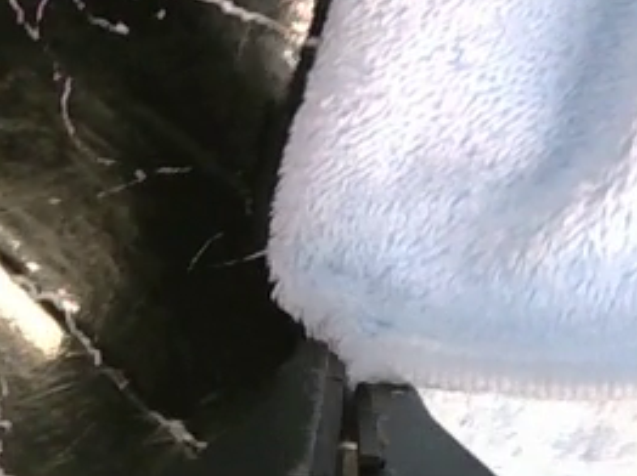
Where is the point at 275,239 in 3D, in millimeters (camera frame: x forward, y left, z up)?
(136, 6, 0)

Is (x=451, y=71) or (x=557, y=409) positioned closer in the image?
(x=451, y=71)

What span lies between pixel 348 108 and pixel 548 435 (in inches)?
2.49

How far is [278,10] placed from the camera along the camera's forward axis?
0.141 meters

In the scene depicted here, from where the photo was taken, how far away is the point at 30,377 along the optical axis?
0.491 ft

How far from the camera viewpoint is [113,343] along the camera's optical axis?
150 mm

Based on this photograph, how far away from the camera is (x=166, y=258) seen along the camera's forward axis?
148mm

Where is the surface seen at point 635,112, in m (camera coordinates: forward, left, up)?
(0.116, -0.039, 0.015)

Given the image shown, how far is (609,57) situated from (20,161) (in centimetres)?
8.5

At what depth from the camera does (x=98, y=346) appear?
15.0cm

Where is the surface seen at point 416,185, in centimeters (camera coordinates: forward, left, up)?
(12.8, -1.3, 0.7)

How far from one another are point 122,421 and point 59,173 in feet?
0.134

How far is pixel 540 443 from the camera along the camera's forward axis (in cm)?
15.1

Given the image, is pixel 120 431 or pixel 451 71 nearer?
pixel 451 71

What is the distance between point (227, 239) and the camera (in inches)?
5.84

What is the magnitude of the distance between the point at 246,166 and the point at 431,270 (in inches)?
1.38

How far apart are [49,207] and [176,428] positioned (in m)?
0.041

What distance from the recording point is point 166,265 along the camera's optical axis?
0.486 ft

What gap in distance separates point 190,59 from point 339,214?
1.32 inches

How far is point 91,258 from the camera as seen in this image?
14.6cm

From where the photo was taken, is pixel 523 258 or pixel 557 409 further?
pixel 557 409
